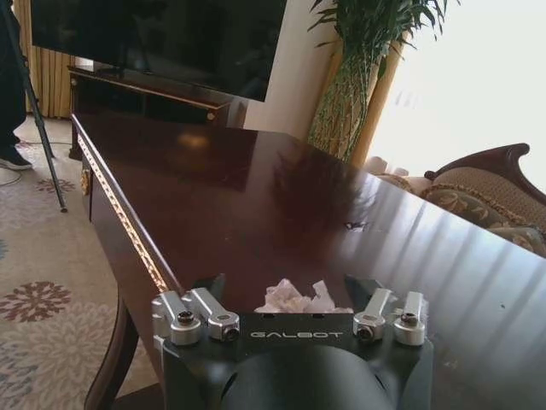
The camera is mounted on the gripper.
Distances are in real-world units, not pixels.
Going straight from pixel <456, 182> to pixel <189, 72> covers 1.8 metres.
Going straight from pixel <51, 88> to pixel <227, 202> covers 3.2 metres.
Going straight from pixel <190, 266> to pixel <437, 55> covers 2.6 metres.
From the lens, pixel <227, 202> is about 0.4 metres away.
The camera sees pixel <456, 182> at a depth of 1.6 metres.
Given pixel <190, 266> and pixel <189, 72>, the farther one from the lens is pixel <189, 72>.
